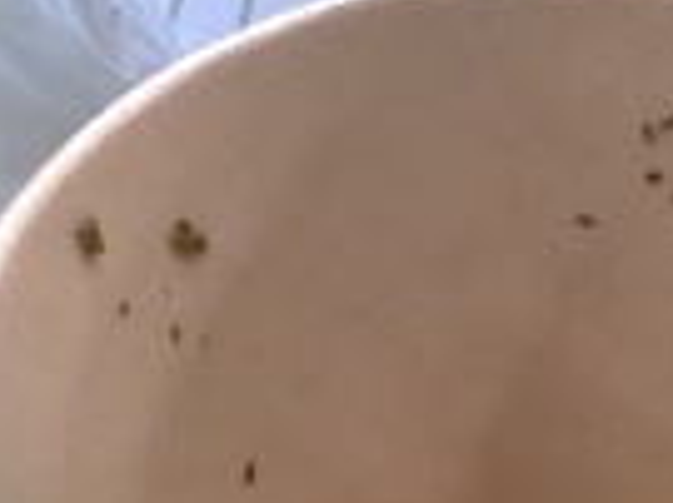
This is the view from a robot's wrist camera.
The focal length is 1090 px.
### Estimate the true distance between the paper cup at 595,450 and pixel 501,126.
It comes to 2.2 in.

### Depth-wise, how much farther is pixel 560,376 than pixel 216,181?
The gap is 1.6 in.

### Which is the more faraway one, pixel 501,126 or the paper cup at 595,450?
The paper cup at 595,450 is more distant.

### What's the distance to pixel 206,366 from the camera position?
4.3 in from the camera.

